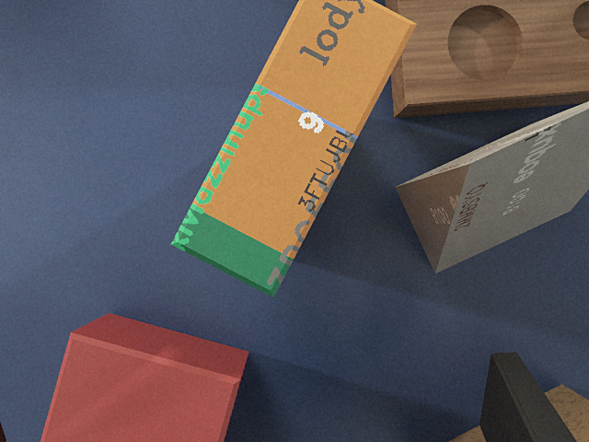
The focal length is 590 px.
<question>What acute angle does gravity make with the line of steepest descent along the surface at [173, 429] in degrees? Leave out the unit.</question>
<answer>90</answer>
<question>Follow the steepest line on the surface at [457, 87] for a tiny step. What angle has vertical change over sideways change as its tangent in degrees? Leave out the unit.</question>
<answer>0</answer>
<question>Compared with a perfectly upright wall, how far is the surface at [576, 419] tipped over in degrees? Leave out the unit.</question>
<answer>0</answer>
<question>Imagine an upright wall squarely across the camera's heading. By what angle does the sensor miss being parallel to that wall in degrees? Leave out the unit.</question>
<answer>90</answer>
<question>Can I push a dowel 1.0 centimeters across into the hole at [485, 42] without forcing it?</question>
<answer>yes</answer>
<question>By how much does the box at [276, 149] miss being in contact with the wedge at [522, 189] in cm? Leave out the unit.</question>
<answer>1.9</answer>
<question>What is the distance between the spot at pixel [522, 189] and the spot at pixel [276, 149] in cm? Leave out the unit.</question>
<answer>6.9</answer>
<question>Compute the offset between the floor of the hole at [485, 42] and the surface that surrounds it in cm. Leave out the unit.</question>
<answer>0.4</answer>
